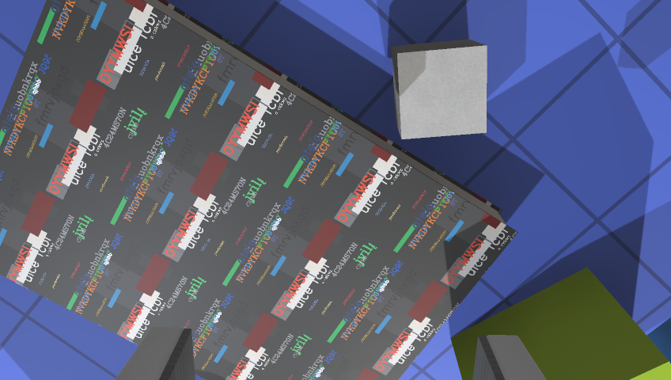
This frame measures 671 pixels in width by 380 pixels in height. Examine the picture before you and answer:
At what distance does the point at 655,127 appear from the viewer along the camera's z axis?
0.750 ft

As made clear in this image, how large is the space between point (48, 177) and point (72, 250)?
0.108ft

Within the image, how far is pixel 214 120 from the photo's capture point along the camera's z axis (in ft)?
0.684

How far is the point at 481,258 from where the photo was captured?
8.82 inches

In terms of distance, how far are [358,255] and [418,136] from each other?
0.057 meters

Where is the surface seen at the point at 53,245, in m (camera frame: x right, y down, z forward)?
(-0.120, 0.023, 0.229)

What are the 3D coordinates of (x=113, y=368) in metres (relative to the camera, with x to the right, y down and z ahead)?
(-0.116, 0.093, 0.280)

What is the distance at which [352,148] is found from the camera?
210 millimetres

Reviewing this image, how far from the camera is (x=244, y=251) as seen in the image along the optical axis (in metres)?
0.227

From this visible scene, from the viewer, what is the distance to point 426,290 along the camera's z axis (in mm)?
230

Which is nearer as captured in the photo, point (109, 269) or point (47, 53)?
point (47, 53)

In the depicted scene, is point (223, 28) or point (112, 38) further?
point (223, 28)

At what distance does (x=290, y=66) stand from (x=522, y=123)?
102mm

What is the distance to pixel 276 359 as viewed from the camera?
245 millimetres

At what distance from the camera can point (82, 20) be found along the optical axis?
0.648 ft

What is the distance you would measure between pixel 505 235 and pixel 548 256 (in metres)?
0.044

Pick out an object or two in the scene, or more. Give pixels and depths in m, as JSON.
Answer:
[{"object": "block", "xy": [440, 89], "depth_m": 0.195}, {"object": "book", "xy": [224, 203], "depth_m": 0.220}]

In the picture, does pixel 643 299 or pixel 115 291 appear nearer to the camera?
pixel 115 291
